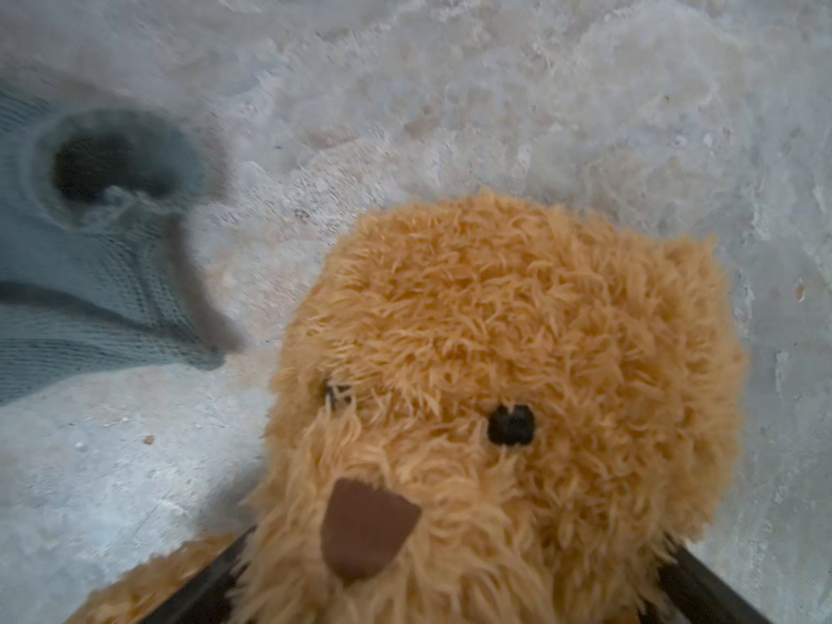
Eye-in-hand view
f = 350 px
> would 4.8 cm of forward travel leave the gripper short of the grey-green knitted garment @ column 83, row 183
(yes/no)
Yes.
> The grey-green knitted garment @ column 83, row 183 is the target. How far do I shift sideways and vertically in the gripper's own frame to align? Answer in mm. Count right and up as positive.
[-122, 78]
